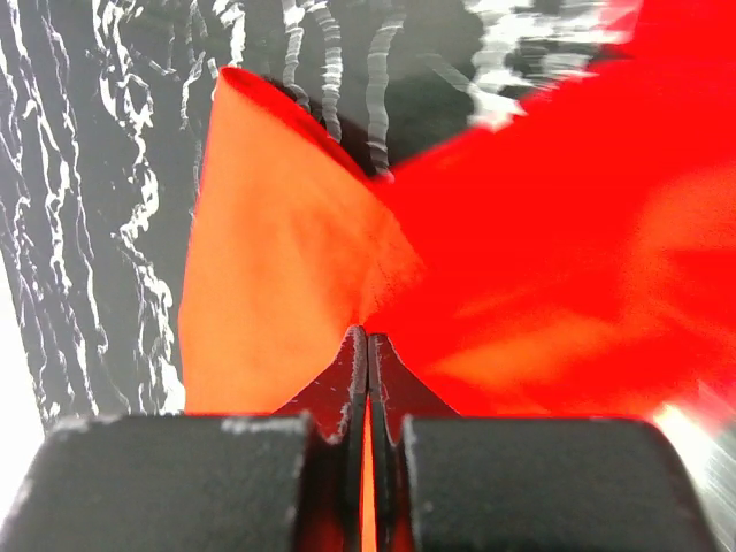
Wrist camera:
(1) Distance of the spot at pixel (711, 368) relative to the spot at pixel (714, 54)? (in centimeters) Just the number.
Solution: 11.4
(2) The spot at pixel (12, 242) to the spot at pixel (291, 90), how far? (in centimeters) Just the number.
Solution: 36.0
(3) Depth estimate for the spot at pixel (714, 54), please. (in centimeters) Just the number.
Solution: 15.5
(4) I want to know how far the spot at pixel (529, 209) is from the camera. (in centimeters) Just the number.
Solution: 19.0
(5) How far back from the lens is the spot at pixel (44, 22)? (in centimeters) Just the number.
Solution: 33.1
